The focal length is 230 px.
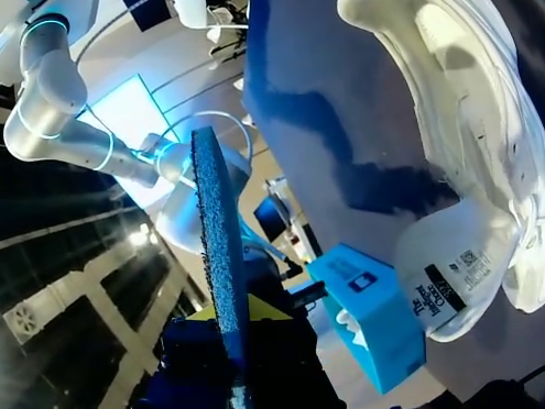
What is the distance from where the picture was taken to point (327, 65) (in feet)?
1.026

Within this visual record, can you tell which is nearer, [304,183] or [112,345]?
[304,183]

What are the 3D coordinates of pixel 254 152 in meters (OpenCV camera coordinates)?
(-0.171, -0.527, 2.307)

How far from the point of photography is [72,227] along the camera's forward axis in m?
3.273

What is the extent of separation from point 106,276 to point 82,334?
1458 millimetres

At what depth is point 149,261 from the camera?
5.128m

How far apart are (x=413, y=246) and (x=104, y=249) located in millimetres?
5311

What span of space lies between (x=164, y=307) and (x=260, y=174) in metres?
4.625

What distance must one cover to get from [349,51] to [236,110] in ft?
6.653

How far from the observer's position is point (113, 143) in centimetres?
46.8

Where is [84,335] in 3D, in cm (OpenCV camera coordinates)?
(-302.9, 223.4, 244.0)

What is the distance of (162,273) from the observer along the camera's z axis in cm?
541.2

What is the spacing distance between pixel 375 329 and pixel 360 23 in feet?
1.472

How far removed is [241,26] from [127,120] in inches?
42.67

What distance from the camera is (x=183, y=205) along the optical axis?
12.70 inches

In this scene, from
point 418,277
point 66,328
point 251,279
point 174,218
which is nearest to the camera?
point 418,277

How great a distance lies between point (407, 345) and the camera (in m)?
0.382

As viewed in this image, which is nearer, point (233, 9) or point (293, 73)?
point (293, 73)

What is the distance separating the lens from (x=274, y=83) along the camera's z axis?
535mm

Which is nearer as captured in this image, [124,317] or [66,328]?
[66,328]

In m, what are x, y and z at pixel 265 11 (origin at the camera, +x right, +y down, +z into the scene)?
(0.003, -0.371, 0.335)

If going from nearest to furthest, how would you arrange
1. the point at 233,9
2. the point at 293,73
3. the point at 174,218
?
the point at 174,218 < the point at 293,73 < the point at 233,9

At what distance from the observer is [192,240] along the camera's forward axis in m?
0.331
